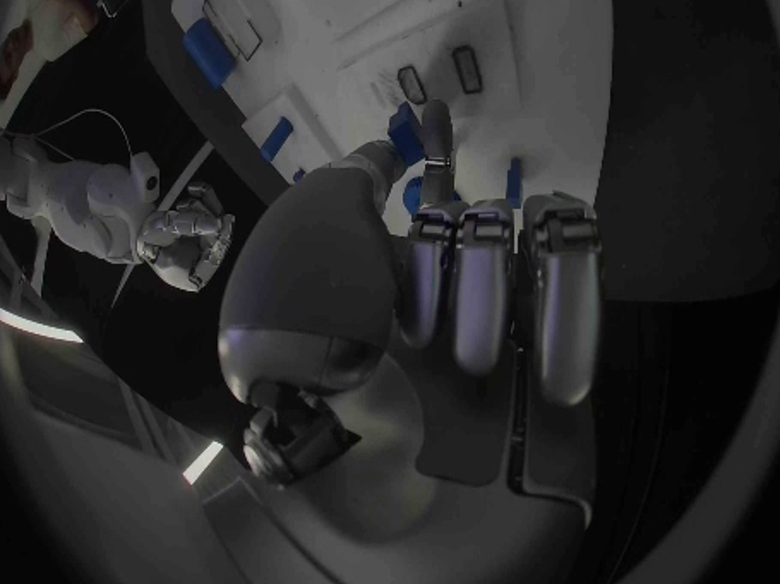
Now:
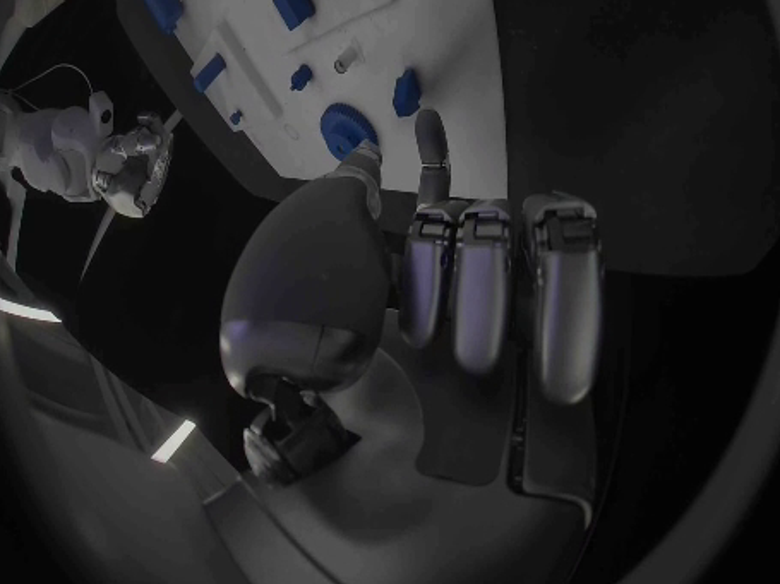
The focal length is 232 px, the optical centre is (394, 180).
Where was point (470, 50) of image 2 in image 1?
[577, 151]
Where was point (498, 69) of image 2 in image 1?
[597, 165]
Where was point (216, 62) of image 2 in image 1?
[283, 127]
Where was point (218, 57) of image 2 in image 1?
[284, 121]
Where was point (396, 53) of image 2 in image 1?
[506, 146]
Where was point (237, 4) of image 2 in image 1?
[313, 72]
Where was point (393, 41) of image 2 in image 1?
[505, 136]
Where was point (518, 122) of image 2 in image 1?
[601, 200]
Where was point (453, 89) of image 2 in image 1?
[553, 178]
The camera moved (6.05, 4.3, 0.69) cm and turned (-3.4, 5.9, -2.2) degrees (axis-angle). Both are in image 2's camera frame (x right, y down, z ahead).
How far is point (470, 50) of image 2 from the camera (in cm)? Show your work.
Same point in image 1: (577, 151)
Lens distortion: too large to triangulate
Estimated depth: about 12.4 cm
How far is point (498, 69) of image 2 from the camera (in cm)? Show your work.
Same point in image 1: (597, 165)
Lens distortion: too large to triangulate
Estimated depth: about 12.5 cm
